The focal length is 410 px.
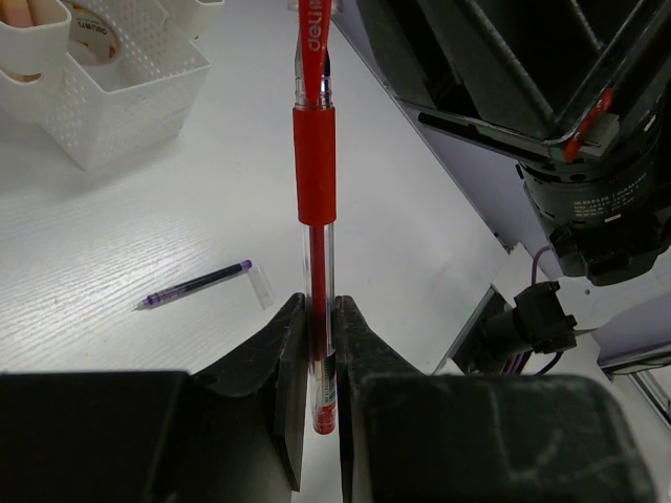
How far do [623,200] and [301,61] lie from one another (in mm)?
168

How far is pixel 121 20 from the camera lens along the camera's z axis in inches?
15.83

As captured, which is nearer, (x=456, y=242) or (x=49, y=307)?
(x=49, y=307)

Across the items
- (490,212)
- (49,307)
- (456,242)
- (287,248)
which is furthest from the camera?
(490,212)

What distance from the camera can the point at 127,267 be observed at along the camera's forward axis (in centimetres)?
35.2

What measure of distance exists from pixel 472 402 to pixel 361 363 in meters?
0.05

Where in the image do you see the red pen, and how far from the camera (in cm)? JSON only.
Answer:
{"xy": [316, 178], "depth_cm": 10.3}

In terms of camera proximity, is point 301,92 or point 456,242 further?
point 456,242

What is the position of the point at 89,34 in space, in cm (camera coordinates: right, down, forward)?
(-24.7, -22.2, 40.2)

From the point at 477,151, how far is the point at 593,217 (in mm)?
648

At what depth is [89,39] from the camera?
0.40 m

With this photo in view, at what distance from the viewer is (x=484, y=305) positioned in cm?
64.6

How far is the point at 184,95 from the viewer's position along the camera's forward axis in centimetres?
38.7

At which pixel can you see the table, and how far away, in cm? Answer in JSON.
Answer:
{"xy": [126, 241], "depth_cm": 36.2}

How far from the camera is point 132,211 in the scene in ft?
1.24

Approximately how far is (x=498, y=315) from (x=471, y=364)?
8.8 cm

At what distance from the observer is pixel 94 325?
316 millimetres

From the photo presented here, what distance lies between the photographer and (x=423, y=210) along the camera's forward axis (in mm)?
676

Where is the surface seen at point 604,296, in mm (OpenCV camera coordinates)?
(301, 44, 460)
